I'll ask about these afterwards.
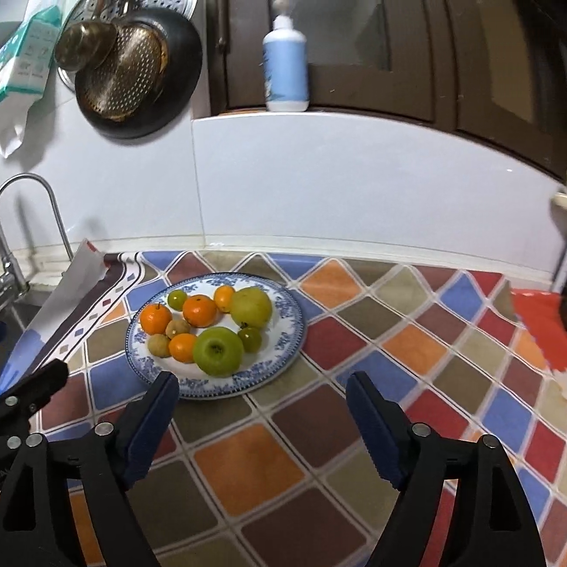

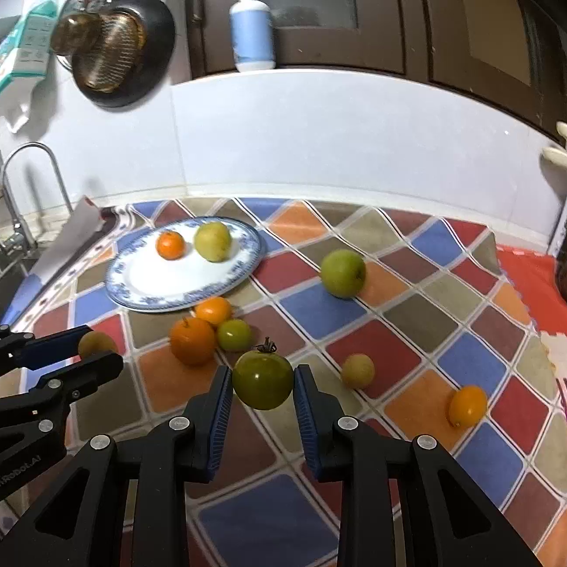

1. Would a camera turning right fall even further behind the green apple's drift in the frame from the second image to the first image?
yes
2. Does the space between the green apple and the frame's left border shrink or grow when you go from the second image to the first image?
shrink
